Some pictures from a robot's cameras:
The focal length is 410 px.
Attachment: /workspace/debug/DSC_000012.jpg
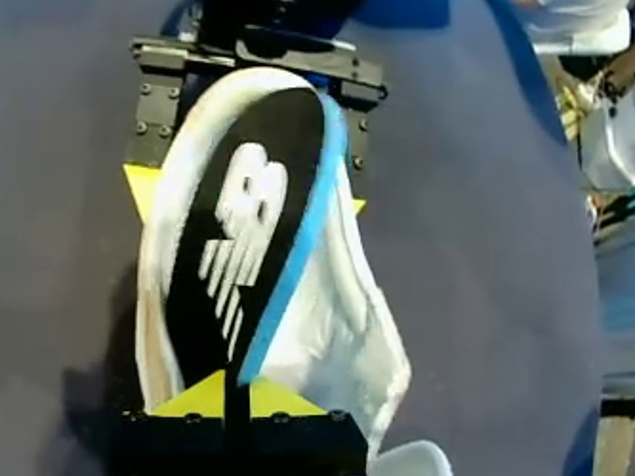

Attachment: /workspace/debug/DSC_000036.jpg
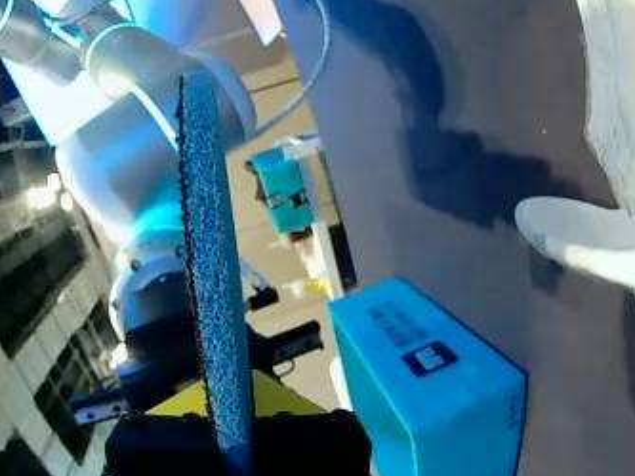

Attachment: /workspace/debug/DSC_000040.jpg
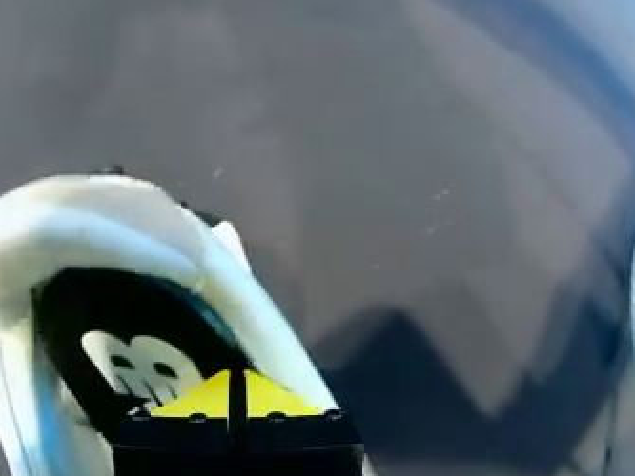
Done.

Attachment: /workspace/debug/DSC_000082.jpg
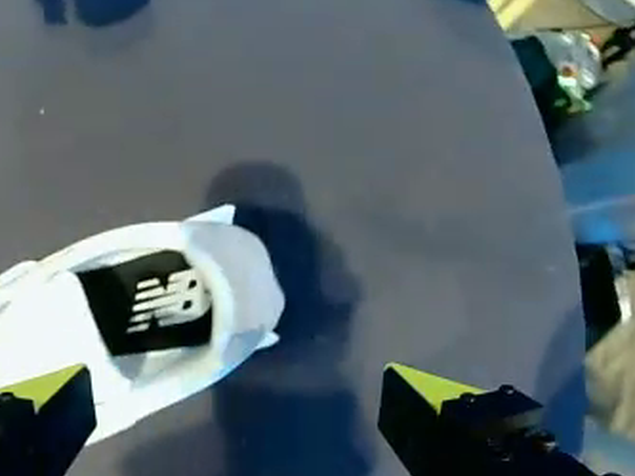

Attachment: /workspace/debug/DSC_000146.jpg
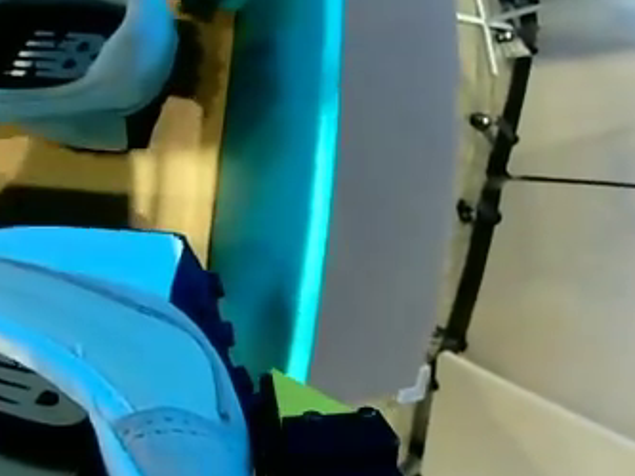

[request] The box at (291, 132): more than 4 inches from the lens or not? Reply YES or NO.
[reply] YES.
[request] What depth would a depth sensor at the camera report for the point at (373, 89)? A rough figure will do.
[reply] 13 inches.
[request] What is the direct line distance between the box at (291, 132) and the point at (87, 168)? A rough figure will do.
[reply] 6 inches.
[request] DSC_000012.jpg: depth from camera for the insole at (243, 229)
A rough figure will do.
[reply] 5 inches.
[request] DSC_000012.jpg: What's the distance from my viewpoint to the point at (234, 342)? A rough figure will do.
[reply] 4 inches.
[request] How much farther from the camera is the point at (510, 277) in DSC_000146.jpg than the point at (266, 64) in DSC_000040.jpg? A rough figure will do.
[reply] 44 inches.
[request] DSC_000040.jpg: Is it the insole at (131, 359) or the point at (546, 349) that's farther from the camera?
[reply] The point at (546, 349).
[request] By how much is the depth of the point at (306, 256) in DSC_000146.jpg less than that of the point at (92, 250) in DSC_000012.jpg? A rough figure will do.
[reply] 2 inches.
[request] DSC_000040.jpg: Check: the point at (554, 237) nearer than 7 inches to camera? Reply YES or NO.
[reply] NO.
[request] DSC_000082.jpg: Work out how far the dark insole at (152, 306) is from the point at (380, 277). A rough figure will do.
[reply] 6 inches.
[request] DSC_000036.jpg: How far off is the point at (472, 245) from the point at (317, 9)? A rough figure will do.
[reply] 18 inches.
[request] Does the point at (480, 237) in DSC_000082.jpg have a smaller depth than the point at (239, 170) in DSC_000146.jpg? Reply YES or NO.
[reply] NO.
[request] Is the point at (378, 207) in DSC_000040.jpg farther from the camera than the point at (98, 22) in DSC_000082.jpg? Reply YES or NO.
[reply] NO.
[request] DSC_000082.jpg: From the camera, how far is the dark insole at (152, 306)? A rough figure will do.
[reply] 8 inches.
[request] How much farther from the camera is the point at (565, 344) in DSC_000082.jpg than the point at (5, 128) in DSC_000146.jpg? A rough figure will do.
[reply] 4 inches.
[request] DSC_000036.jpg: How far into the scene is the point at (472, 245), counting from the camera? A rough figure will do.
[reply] 17 inches.
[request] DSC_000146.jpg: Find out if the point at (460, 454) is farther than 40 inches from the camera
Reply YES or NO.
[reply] YES.
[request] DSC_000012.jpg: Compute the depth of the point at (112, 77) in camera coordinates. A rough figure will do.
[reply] 9 inches.
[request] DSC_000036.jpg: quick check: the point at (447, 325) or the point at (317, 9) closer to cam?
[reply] The point at (447, 325).
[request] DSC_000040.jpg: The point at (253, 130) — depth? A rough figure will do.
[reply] 8 inches.
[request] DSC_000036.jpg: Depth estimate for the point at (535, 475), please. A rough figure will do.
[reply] 14 inches.
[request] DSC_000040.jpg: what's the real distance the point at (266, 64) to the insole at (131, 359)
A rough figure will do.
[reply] 7 inches.
